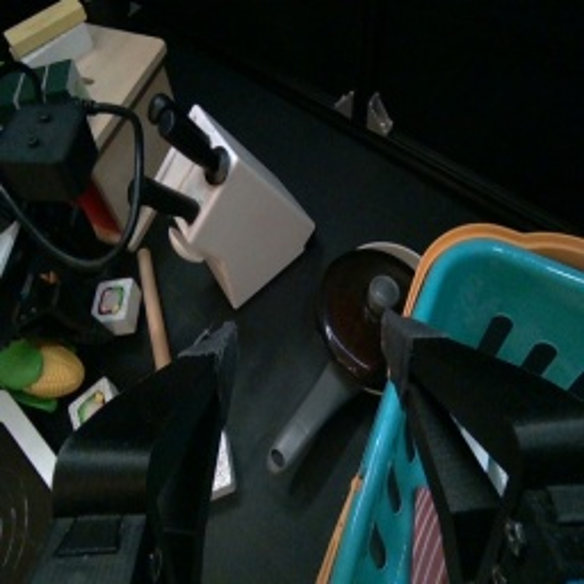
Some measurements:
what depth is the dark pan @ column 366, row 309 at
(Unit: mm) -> 346
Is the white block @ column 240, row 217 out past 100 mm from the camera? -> Yes
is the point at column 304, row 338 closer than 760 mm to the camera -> Yes
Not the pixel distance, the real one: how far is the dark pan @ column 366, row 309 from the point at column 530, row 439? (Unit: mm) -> 277
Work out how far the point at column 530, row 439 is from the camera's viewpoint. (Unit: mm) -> 71
